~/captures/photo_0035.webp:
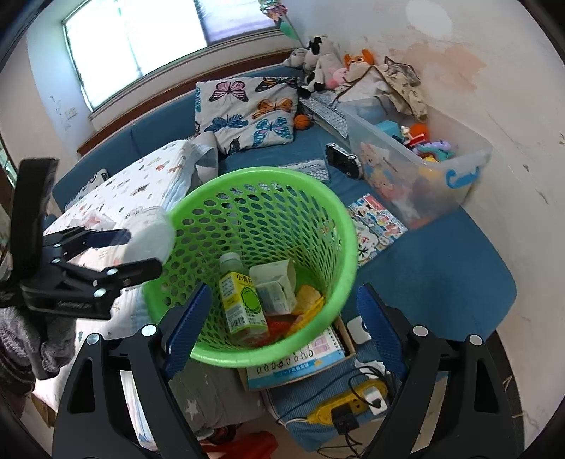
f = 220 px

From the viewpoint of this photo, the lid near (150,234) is 17.0 cm away.
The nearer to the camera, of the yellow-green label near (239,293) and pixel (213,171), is the yellow-green label near (239,293).
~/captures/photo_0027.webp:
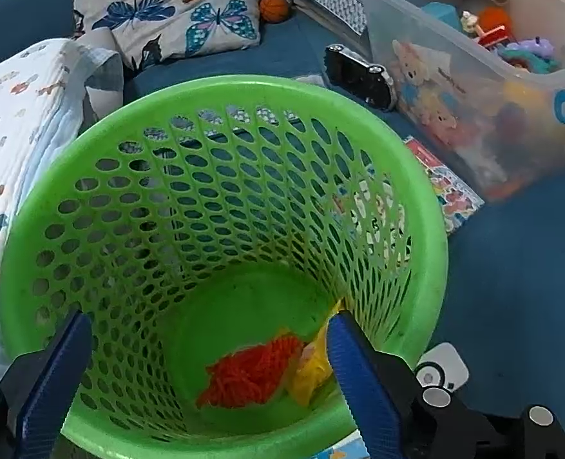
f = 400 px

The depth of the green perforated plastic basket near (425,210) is 20.4 cm.
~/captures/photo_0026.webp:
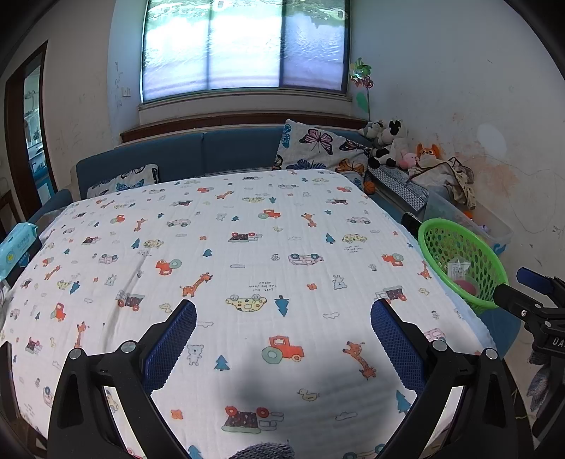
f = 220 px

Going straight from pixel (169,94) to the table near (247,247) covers 205.8 cm.
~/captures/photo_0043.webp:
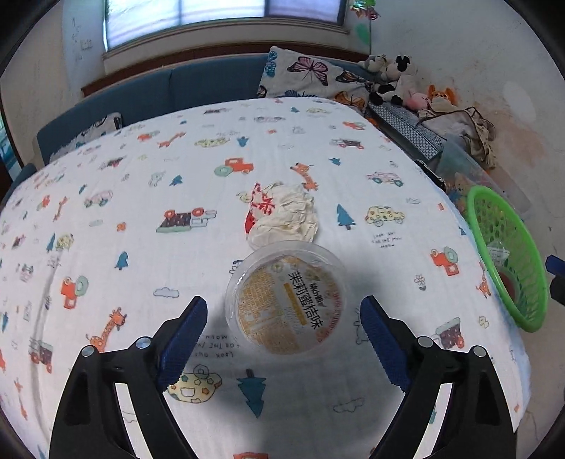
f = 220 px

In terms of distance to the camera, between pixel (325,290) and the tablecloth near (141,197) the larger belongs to the tablecloth near (141,197).
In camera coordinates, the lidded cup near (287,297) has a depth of 10.8 cm.
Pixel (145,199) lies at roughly 20.1 cm from the camera.
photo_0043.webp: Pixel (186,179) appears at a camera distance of 22.2 cm.
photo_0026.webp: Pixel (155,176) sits 114.8 cm from the camera.
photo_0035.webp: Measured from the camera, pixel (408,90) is 53.2 cm away.
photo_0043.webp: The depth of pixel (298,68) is 80.1 cm.
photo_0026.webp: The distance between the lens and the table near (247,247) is 35.2 cm.
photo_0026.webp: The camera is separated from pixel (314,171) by 66.8 cm.
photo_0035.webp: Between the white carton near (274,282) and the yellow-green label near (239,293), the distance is 7.1 cm.
